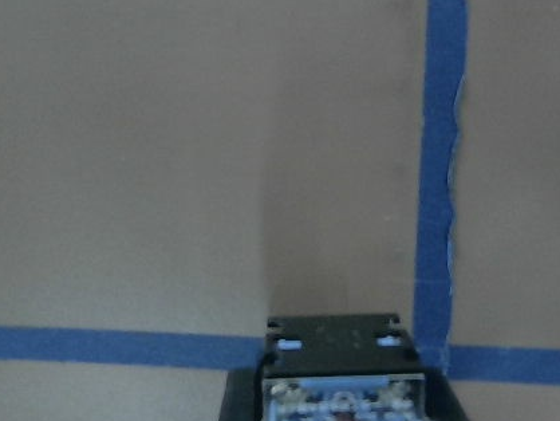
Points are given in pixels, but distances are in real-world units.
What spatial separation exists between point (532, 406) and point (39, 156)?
5.66 inches

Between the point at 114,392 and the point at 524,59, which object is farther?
the point at 114,392

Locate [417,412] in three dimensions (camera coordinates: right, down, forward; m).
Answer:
(0.028, 0.041, 0.129)

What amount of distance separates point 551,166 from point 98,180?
0.375 ft

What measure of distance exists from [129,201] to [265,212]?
3.6cm

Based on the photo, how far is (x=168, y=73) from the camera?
15.6cm

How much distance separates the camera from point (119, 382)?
0.568 ft

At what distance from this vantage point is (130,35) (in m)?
0.155

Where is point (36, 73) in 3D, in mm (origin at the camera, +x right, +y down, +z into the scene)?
(-63, -35, 160)

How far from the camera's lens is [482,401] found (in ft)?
0.536

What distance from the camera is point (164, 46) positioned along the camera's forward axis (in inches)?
6.10

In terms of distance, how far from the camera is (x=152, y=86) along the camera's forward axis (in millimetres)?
157

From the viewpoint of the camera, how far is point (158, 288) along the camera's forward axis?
0.167 m

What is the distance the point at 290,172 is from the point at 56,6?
7.3 cm

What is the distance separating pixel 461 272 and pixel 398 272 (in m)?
0.016

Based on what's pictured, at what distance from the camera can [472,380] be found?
16.3 centimetres

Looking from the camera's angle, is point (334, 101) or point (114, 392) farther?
point (114, 392)

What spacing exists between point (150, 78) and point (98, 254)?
0.160 ft

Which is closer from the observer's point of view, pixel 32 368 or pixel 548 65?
pixel 548 65

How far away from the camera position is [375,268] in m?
0.160

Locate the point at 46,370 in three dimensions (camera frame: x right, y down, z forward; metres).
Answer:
(-0.065, 0.044, 0.175)
